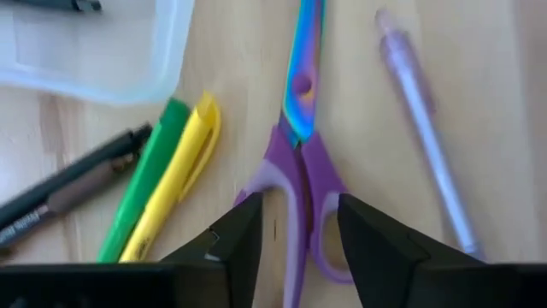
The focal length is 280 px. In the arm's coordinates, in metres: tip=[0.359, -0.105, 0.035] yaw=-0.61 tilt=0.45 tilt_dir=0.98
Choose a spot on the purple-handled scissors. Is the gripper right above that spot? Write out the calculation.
Purple-handled scissors: pixel (299, 162)
Where the gripper would land: (297, 202)
Offset right in the image ≈ 0.001 m
Offset up in the image ≈ 0.019 m
Image right, in the arm's axes = (cos(yaw), sin(yaw)) = (cos(-0.61), sin(-0.61)) = (0.820, -0.573)
Image up, in the arm's axes = (-sin(yaw), cos(yaw)) = (0.573, 0.820)
Move = offset right · image right + offset up · image up = 0.001 · (0.820, -0.573) + 0.019 · (0.573, 0.820) = (0.012, 0.015) m
Target = tip + move = (0.359, -0.105) + (0.012, 0.015) = (0.371, -0.090) m
Length of the move = √(0.012² + 0.015²) = 0.019 m
Lined up (within 0.02 m)? 0.019 < 0.02, so yes
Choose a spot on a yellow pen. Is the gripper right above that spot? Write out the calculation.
Yellow pen: pixel (175, 174)
Where the gripper would land: (297, 202)
Offset right in the image ≈ -0.057 m
Offset up in the image ≈ 0.013 m
Image right, in the arm's axes = (cos(yaw), sin(yaw)) = (cos(-0.61), sin(-0.61)) = (0.820, -0.573)
Image up, in the arm's axes = (-sin(yaw), cos(yaw)) = (0.573, 0.820)
Move = offset right · image right + offset up · image up = -0.057 · (0.820, -0.573) + 0.013 · (0.573, 0.820) = (-0.039, 0.043) m
Target = tip + move = (0.359, -0.105) + (-0.039, 0.043) = (0.320, -0.062) m
Length of the move = √((-0.039)² + 0.043²) = 0.058 m
Lined up (within 0.02 m)? 0.058 ≥ 0.02, so no
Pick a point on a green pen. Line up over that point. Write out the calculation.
Green pen: pixel (145, 185)
Where the gripper would land: (297, 202)
Offset right in the image ≈ -0.072 m
Offset up in the image ≈ 0.008 m
Image right, in the arm's axes = (cos(yaw), sin(yaw)) = (cos(-0.61), sin(-0.61)) = (0.820, -0.573)
Image up, in the arm's axes = (-sin(yaw), cos(yaw)) = (0.573, 0.820)
Move = offset right · image right + offset up · image up = -0.072 · (0.820, -0.573) + 0.008 · (0.573, 0.820) = (-0.054, 0.048) m
Target = tip + move = (0.359, -0.105) + (-0.054, 0.048) = (0.305, -0.057) m
Length of the move = √((-0.054)² + 0.048²) = 0.072 m
Lined up before moving (within 0.02 m)? 0.072 ≥ 0.02, so no
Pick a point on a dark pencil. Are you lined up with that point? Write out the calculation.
Dark pencil: pixel (68, 192)
Where the gripper would land: (297, 202)
Offset right in the image ≈ -0.109 m
Offset up in the image ≈ 0.004 m
Image right, in the arm's axes = (cos(yaw), sin(yaw)) = (cos(-0.61), sin(-0.61)) = (0.820, -0.573)
Image up, in the arm's axes = (-sin(yaw), cos(yaw)) = (0.573, 0.820)
Move = offset right · image right + offset up · image up = -0.109 · (0.820, -0.573) + 0.004 · (0.573, 0.820) = (-0.087, 0.066) m
Target = tip + move = (0.359, -0.105) + (-0.087, 0.066) = (0.272, -0.039) m
Length of the move = √((-0.087)² + 0.066²) = 0.109 m
Lined up (within 0.02 m)? 0.109 ≥ 0.02, so no
